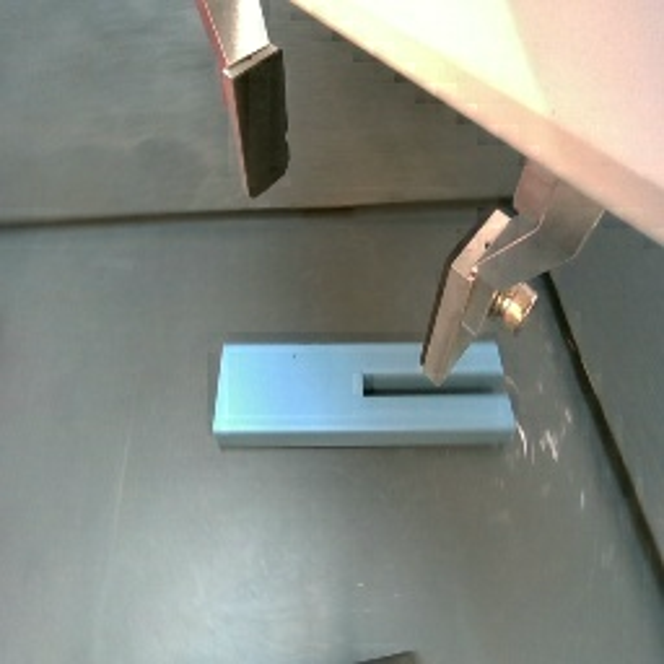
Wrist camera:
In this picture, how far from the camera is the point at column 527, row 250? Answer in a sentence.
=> The point at column 527, row 250 has a depth from the camera of 9.3 cm.
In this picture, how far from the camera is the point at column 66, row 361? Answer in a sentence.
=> The point at column 66, row 361 has a depth from the camera of 23.4 cm.
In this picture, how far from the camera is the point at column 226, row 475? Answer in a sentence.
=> The point at column 226, row 475 has a depth from the camera of 20.4 cm.
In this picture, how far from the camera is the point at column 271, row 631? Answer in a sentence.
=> The point at column 271, row 631 has a depth from the camera of 17.4 cm.
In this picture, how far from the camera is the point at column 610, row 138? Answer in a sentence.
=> The point at column 610, row 138 has a depth from the camera of 5.6 cm.
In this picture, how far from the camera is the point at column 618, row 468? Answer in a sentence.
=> The point at column 618, row 468 has a depth from the camera of 20.5 cm.
